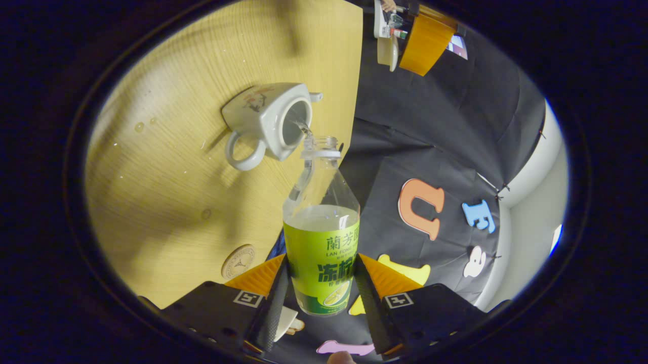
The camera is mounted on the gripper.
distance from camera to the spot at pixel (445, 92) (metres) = 0.615
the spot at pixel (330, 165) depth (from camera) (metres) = 0.119
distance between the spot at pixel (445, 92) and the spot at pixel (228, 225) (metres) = 1.210
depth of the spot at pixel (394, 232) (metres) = 0.663
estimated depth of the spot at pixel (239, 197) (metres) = 0.235
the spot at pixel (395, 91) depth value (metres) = 0.671
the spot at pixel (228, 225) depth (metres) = 0.229
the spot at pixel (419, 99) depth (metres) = 0.649
